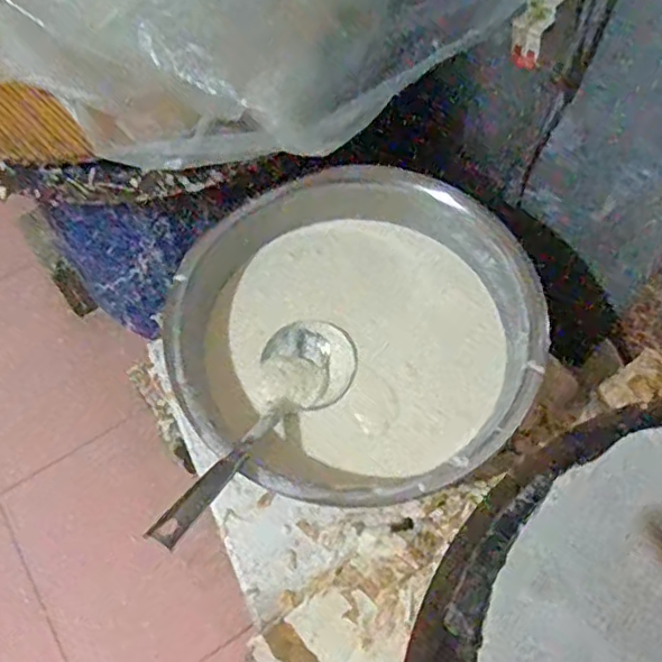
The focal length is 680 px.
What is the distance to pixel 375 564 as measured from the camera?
722 millimetres

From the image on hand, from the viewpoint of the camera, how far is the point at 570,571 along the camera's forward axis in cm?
46.3

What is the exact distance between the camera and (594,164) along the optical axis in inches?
31.84

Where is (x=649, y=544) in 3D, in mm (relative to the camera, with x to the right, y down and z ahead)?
(217, 145, 463)

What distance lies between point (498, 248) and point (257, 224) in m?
0.288

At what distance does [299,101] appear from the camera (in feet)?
2.487

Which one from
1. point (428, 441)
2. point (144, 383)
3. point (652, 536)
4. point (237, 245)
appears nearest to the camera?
point (652, 536)

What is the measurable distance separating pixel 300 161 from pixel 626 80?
0.374 metres

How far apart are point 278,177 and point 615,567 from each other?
54.0 centimetres

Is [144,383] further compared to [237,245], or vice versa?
[144,383]

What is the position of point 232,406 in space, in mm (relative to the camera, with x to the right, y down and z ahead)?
(-126, 97, 874)

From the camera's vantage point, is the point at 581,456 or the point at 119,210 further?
the point at 119,210

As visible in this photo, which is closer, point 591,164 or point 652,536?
point 652,536

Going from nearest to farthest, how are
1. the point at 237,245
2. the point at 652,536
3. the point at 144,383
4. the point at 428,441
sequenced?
the point at 652,536, the point at 428,441, the point at 237,245, the point at 144,383

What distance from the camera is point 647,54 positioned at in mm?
731

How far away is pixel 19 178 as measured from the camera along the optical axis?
716 mm

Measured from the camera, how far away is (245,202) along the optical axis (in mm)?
789

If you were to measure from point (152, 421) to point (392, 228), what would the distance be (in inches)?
24.39

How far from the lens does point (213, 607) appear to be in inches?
45.30

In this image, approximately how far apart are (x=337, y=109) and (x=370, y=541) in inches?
19.22

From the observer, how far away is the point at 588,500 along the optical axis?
47.9 centimetres

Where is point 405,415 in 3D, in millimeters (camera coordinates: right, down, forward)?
(80, 91, 729)

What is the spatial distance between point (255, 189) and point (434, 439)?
0.350 meters
